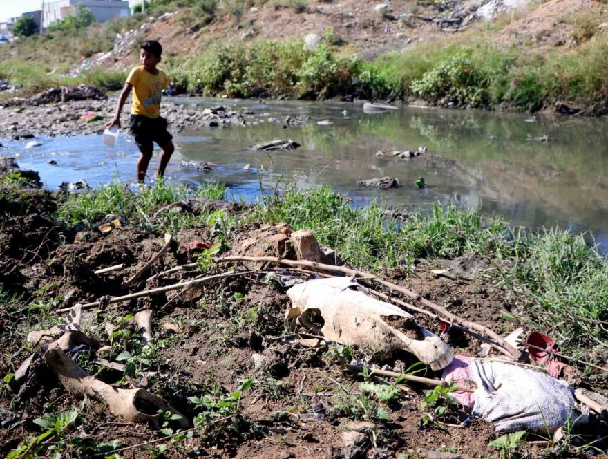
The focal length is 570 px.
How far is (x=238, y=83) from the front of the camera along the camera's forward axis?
20250 mm

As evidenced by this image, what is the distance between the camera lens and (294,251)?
3.47 m

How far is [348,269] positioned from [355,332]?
49cm

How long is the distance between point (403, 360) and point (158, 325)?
1335 mm

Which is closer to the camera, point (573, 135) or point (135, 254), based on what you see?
point (135, 254)

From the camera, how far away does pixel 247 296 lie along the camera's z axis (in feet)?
10.8

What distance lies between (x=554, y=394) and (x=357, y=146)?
26.8ft

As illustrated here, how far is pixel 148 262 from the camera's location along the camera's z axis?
3531mm

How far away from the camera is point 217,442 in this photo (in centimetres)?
220

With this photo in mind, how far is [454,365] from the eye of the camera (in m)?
2.65

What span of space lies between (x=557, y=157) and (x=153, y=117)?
6.49 metres

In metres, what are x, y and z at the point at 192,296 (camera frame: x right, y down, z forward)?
(-0.65, 0.39, 3.33)

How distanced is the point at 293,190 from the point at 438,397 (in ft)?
13.0

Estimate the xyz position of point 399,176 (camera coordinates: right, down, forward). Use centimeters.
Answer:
(131, -73, 788)

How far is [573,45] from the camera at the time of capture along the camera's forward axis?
15.8 metres

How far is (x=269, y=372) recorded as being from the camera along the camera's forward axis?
267 cm

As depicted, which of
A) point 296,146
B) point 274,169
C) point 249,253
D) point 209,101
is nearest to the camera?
point 249,253

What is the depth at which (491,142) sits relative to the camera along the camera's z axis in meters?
10.7

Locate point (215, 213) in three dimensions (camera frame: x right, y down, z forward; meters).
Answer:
(-0.68, -0.13, 4.43)

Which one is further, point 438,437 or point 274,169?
point 274,169

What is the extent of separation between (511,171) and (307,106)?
9.44 m

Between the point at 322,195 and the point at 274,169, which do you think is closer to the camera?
the point at 322,195

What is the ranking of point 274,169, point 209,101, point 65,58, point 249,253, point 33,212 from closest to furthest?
point 249,253
point 33,212
point 274,169
point 209,101
point 65,58
